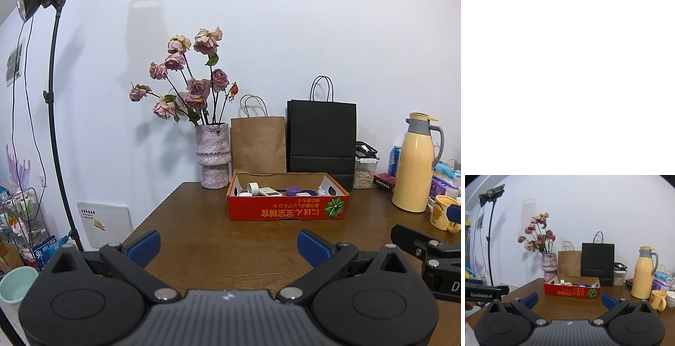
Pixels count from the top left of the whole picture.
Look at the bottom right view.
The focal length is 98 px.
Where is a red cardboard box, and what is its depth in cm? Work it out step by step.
Position in the image: (572, 292)
Endpoints: (543, 285), (600, 288)
Size in the image = √((600 − 543)² + (288 − 285)²) = 57 px
Physical size ≈ 33.1 cm
Distance from the camera = focal length × physical size ÷ size in the image = 98 × 33.1 ÷ 57 = 56.9 cm
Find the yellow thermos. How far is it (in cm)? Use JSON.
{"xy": [644, 272], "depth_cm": 44.2}
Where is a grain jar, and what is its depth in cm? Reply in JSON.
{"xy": [619, 279], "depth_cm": 70.2}
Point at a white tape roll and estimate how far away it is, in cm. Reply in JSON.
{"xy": [562, 281], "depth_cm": 72.2}
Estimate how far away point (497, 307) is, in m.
0.066
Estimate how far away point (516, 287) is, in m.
1.104
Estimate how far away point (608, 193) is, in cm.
66.6
